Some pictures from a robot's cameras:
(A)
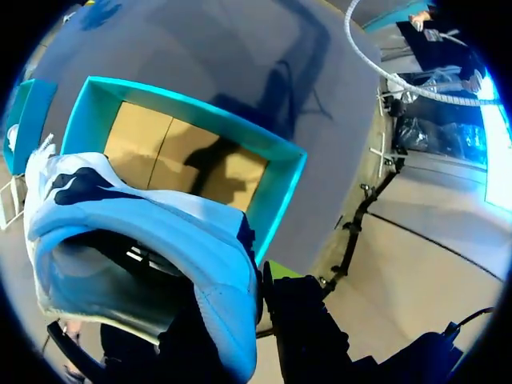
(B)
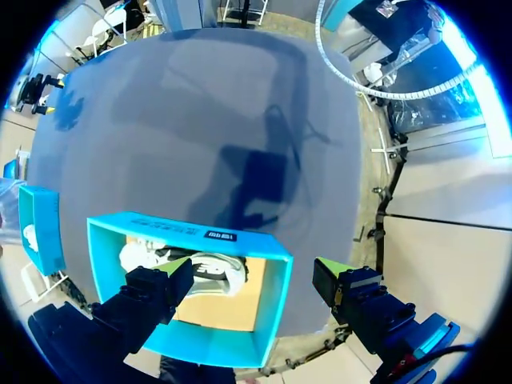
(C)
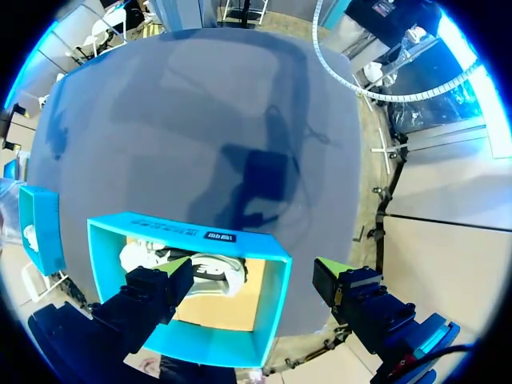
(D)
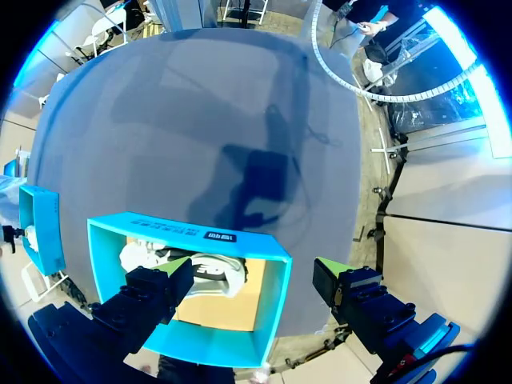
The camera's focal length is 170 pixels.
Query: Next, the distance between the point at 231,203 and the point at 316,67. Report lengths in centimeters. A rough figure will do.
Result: About 48 centimeters
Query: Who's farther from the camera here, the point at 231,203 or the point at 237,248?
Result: The point at 231,203
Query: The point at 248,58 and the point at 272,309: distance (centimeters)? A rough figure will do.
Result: About 61 centimeters
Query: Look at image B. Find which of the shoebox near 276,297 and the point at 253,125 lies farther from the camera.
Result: The point at 253,125
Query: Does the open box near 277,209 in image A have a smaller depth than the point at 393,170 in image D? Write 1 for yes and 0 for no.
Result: 1
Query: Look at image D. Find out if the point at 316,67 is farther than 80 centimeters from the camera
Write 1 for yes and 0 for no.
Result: 0
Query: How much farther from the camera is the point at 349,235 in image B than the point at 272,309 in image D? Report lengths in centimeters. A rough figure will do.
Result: 14 centimeters
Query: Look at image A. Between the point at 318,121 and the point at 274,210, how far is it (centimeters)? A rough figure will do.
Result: About 25 centimeters
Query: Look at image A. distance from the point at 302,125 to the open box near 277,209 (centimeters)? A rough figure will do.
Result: About 22 centimeters
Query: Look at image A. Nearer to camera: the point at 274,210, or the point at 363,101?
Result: The point at 274,210
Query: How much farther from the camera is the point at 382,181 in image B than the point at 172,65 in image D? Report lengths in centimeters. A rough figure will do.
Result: 94 centimeters
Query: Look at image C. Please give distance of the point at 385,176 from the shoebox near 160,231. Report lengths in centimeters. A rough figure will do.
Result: About 180 centimeters
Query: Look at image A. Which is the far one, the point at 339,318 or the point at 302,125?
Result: The point at 339,318
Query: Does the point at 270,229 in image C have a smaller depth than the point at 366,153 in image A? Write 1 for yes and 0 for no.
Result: 1
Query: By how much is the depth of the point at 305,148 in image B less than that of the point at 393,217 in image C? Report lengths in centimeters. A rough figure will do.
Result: 66 centimeters
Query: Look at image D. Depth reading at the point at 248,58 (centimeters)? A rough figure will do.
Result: About 36 centimeters
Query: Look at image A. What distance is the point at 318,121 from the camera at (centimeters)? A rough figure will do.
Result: About 34 centimeters
